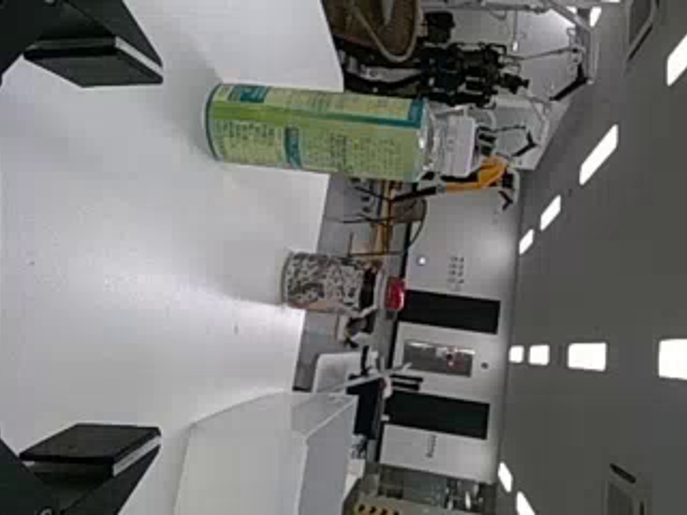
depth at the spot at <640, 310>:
380.2 cm.
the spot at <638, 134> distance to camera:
433.5 cm.
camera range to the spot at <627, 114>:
464.6 cm.
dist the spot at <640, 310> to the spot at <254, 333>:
428.9 cm.
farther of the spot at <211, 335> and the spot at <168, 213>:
The spot at <211, 335>.
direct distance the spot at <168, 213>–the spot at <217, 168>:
6.9 cm.
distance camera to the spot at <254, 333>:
47.0 cm.
